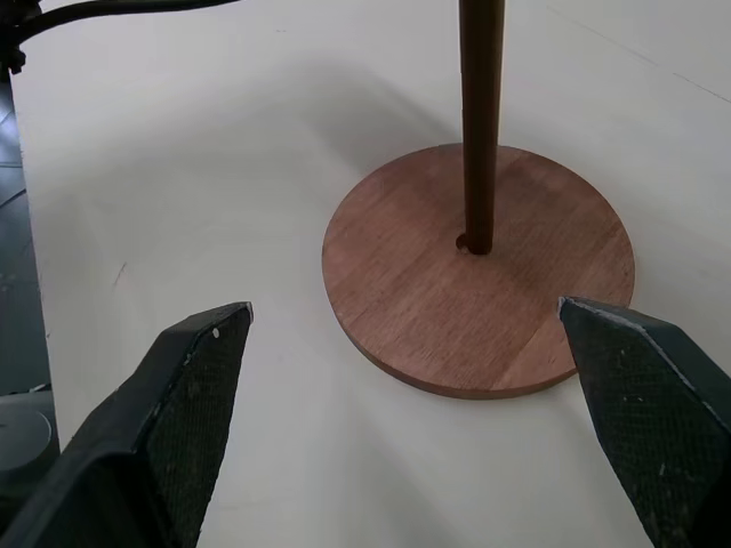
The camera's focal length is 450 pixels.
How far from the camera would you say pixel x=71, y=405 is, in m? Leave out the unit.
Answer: 0.20
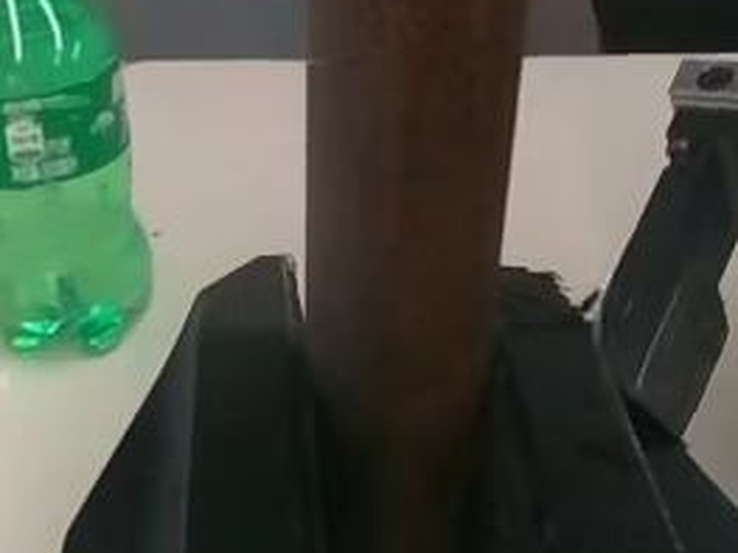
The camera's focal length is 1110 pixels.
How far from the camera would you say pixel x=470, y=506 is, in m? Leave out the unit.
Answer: 0.08
